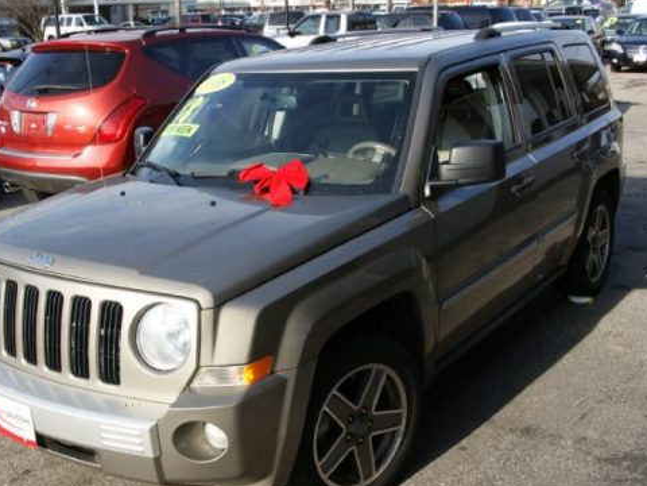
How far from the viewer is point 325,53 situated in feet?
14.3

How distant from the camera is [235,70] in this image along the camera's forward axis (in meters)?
4.49

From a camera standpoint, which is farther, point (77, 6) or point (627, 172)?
point (77, 6)

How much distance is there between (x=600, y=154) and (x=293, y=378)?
3.34m

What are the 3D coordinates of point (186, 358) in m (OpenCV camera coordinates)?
(-0.46, 0.39, 2.68)

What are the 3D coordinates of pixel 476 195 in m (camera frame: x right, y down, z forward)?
(0.72, -0.23, 3.85)

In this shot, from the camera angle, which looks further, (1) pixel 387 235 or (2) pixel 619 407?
(2) pixel 619 407

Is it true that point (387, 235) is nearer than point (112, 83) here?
Yes

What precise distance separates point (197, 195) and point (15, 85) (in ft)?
16.2

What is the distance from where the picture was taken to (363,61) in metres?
3.99

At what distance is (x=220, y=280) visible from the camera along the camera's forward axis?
2.71 m

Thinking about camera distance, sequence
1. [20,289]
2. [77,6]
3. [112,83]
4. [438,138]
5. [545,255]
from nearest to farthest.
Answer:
1. [20,289]
2. [438,138]
3. [545,255]
4. [112,83]
5. [77,6]

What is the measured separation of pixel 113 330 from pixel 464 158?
5.43 feet

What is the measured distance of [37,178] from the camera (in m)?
7.21

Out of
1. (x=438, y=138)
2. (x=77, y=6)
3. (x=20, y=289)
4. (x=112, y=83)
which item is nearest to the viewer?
(x=20, y=289)

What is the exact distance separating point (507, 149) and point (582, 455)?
158 centimetres

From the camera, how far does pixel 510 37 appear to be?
15.5 feet

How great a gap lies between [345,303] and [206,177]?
125 centimetres

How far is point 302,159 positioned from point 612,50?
21.6 metres

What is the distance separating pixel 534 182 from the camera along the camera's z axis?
4370mm

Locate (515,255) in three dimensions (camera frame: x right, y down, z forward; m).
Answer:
(1.01, 0.07, 4.26)

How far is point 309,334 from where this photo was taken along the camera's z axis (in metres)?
2.78

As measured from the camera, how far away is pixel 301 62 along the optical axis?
13.8ft
